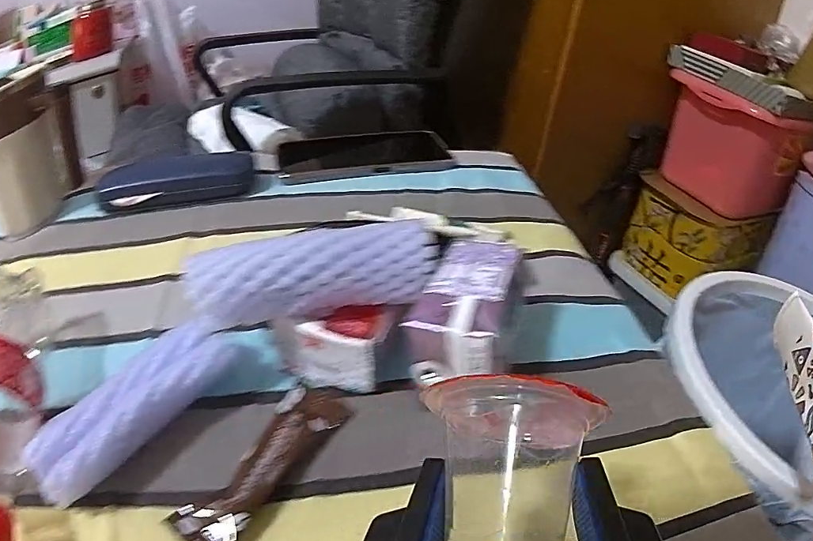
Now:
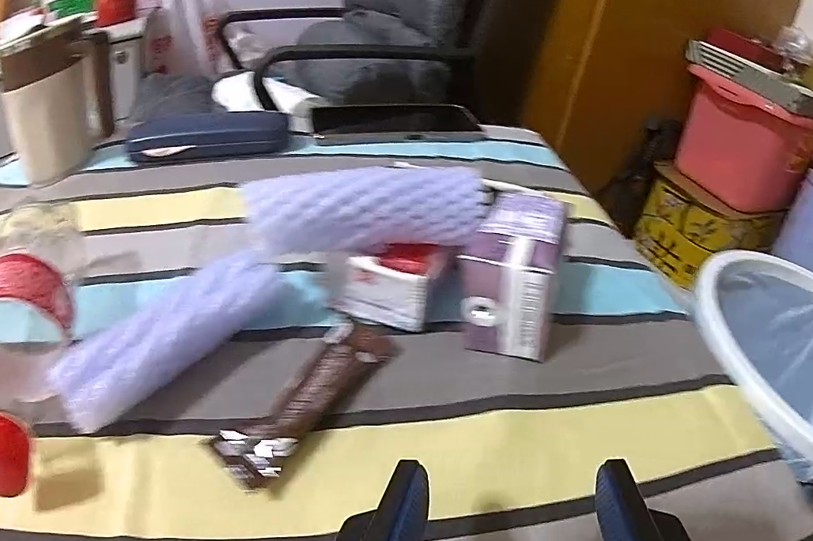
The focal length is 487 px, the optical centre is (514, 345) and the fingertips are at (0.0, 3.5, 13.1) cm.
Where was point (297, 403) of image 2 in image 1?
[252, 476]
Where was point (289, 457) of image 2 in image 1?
[244, 531]
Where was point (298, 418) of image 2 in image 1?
[252, 491]
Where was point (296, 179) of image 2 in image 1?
[237, 250]
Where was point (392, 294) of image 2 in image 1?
[341, 358]
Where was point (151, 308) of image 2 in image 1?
[111, 384]
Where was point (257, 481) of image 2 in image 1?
out of view
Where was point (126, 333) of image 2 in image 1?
[88, 411]
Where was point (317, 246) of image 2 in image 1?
[261, 316]
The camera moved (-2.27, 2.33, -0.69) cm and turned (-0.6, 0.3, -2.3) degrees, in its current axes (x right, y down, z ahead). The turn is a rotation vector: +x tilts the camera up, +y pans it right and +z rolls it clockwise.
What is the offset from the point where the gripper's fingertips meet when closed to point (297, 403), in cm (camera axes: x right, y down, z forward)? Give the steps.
In image 1: (252, 476)
Lens distortion: too large to triangulate
Depth: about 17.3 cm
Right of the camera: about -8.3 cm
Down from the camera: about 2.2 cm
From the fingertips = (right, down, depth) - fingertips = (-8.3, 2.2, 17.3) - (0.0, 3.5, 13.1) = (-8.3, -1.3, 4.2) cm
Is that point where the fingertips would close? no
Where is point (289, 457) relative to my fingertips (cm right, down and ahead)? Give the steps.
In image 1: (244, 531)
Lens distortion: too large to triangulate
Depth: about 16.3 cm
Right of the camera: about -8.3 cm
Down from the camera: about 4.1 cm
From the fingertips = (right, down, depth) - fingertips = (-8.3, 4.1, 16.3) - (0.0, 3.5, 13.1) = (-8.3, 0.6, 3.2) cm
Is that point where the fingertips would close? no
